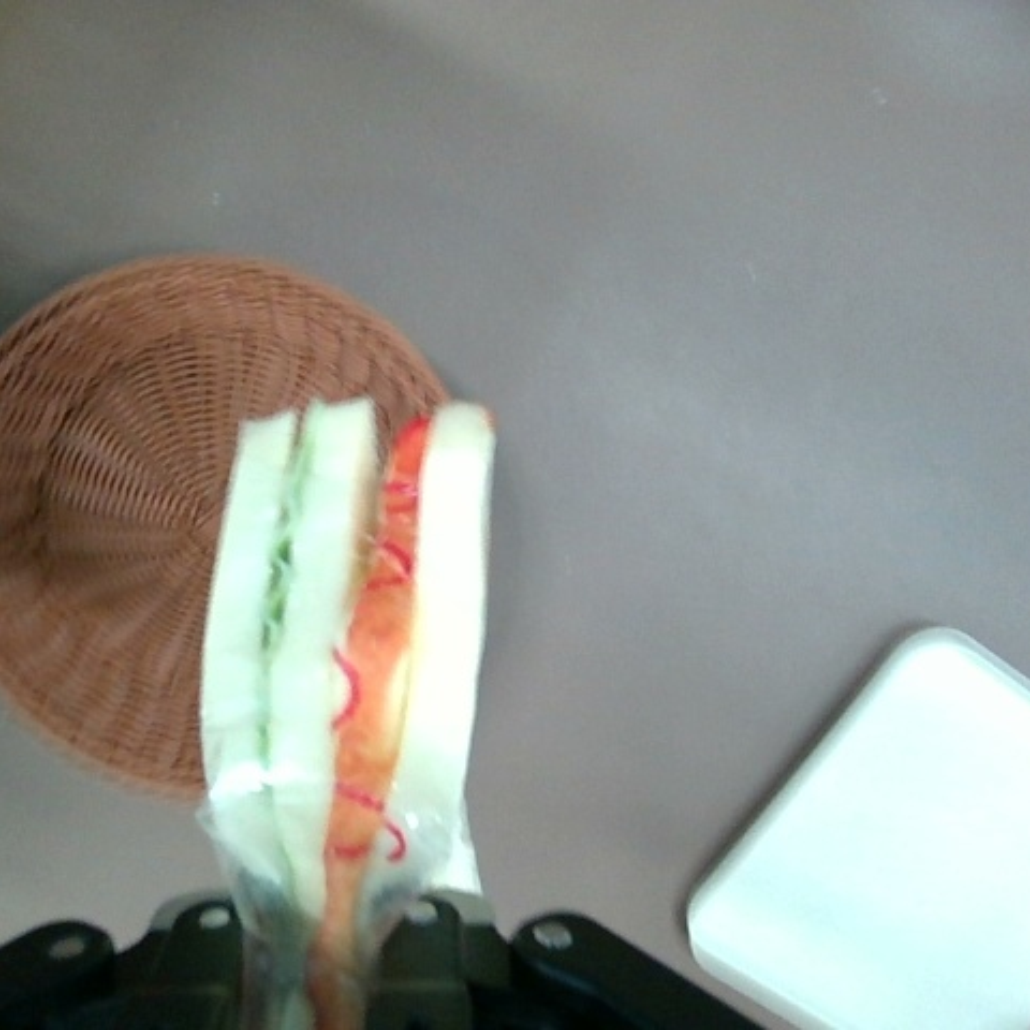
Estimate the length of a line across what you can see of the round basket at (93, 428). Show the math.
True size ≈ 27.1 cm
Opposite edges: (11, 703), (280, 269)
Size in pixels = sqrt((280 - 11)^2 + (703 - 269)^2) = 511 px
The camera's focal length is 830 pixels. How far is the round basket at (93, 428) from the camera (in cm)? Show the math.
Distance from the camera = focal length * true size / size in pixels = 830 * 27.1 / 511 = 44.0 cm
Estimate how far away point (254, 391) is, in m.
0.448
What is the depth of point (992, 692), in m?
0.509
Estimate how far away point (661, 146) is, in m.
0.449
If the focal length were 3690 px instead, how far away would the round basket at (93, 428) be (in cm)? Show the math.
Distance from the camera = focal length * true size / size in pixels = 3690 * 27.1 / 511 = 195.7 cm
